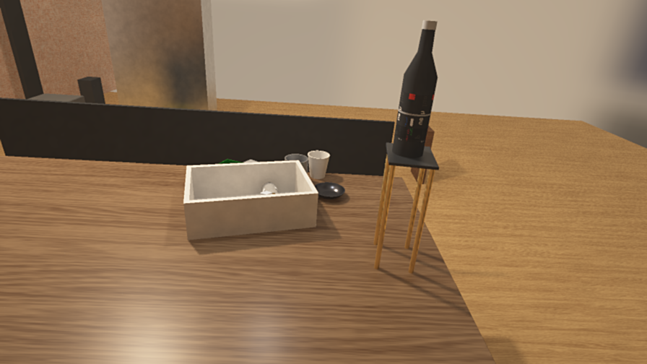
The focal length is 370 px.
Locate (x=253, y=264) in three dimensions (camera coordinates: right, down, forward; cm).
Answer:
(-18.6, 21.8, 97.3)

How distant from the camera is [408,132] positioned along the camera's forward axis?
0.86 meters

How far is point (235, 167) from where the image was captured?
4.133 ft

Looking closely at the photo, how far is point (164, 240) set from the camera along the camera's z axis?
104.4cm

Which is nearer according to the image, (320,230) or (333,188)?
(320,230)

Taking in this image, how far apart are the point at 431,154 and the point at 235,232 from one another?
0.59 metres

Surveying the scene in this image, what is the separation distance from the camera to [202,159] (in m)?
1.85

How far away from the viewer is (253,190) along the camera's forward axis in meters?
1.32

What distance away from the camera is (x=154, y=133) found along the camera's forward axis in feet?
5.88

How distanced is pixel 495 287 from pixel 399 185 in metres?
1.09

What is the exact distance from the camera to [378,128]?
1.80 m

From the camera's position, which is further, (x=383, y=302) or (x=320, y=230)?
(x=320, y=230)

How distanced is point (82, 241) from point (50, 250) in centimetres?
7.4

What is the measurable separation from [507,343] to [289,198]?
4.483ft

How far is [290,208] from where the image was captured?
1104 mm

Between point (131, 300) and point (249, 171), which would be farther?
point (249, 171)

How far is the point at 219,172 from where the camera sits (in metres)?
1.25

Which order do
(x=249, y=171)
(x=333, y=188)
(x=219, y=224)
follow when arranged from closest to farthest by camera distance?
1. (x=219, y=224)
2. (x=249, y=171)
3. (x=333, y=188)

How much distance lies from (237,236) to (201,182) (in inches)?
10.99

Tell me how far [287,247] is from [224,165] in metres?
0.39

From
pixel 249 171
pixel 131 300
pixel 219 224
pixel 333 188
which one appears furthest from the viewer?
pixel 333 188

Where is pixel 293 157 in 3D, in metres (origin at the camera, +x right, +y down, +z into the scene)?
(-0.117, -0.097, 1.443)

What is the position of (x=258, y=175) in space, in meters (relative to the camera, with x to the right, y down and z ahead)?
(-0.227, -0.022, 1.298)
